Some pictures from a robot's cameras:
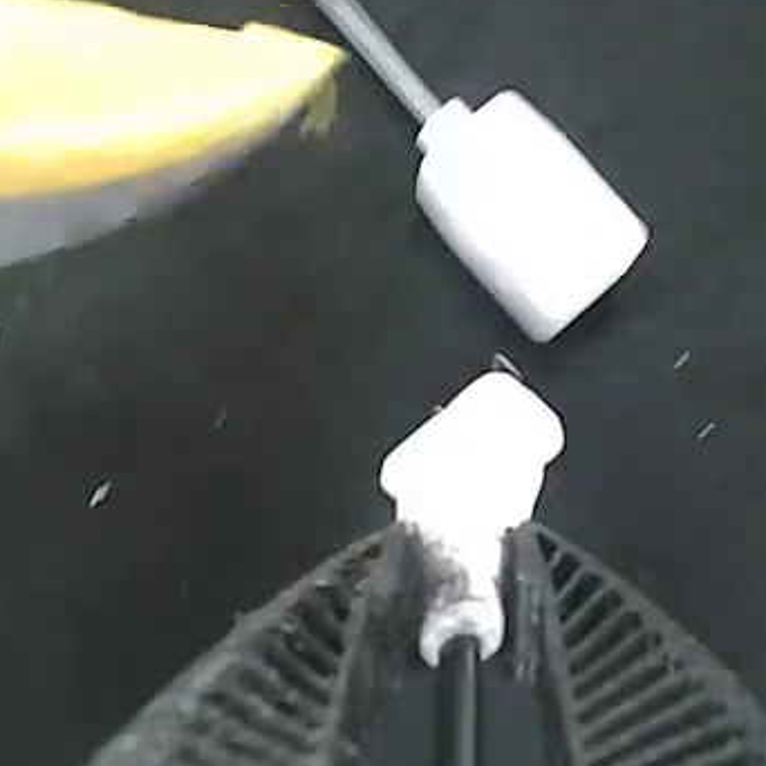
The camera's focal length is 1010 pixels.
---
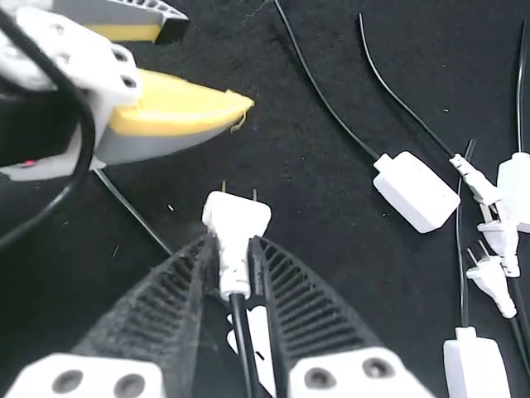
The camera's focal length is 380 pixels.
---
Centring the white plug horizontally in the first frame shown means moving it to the left.
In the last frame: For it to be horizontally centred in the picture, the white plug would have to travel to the left.
